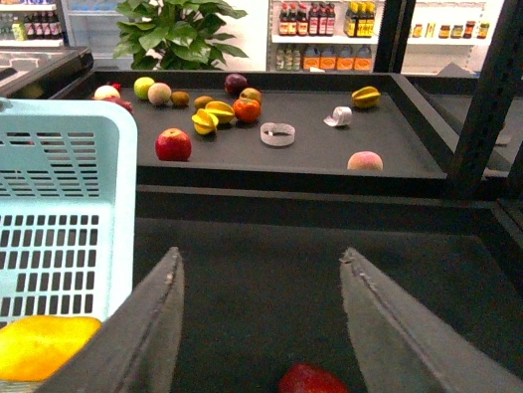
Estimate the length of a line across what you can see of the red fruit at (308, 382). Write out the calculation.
True span: about 7.9 cm
Edge pixels: (279, 382), (342, 382)
Apparent span = 342 - 279 = 63 px
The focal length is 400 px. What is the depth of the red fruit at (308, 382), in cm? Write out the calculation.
Depth = focal length * true span / apparent span = 400 * 7.9 / 63 = 50.2 cm
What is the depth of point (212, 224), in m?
0.834
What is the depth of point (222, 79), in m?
1.575
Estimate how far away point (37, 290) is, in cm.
48.7
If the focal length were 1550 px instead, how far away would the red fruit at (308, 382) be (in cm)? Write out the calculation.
Depth = focal length * true span / apparent span = 1550 * 7.9 / 63 = 194.4 cm
